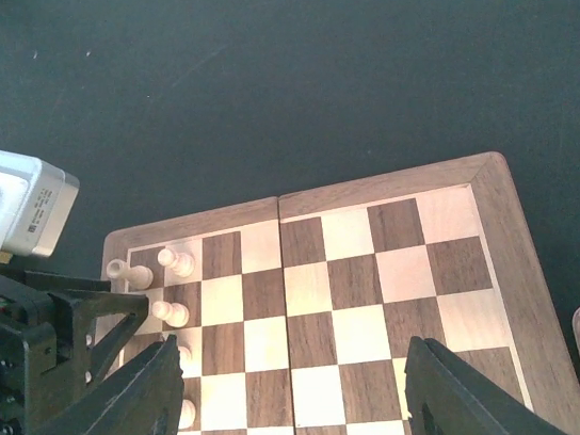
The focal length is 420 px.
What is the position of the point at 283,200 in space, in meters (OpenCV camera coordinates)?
(-0.005, -0.011, 0.284)

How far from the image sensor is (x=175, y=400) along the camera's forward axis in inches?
3.55

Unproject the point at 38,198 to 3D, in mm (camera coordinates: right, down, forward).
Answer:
(-108, -8, 176)

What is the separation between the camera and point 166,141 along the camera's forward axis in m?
0.37

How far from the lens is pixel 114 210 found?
36.1 centimetres

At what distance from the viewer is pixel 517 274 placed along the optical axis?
226 millimetres

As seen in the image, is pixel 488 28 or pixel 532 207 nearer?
pixel 532 207

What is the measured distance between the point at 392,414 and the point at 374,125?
19.7cm

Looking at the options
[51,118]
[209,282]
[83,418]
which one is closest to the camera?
[83,418]

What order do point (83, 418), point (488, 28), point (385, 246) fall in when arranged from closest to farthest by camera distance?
point (83, 418)
point (385, 246)
point (488, 28)

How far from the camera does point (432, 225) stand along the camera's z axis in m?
0.25

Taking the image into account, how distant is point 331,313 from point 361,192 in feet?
0.26

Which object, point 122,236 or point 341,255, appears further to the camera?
point 122,236

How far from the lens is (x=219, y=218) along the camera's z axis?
294 mm

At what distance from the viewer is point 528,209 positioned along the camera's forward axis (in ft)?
0.85

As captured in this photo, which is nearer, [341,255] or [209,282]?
[341,255]

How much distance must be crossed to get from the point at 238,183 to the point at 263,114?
0.07 m

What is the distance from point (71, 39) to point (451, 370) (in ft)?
1.79

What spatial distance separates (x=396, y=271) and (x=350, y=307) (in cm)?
3.4

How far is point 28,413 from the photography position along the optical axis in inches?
6.56

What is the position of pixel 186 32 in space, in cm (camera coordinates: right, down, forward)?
(-10.5, -18.7, 41.8)

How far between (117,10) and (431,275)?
452 millimetres

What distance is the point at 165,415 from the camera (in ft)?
0.28
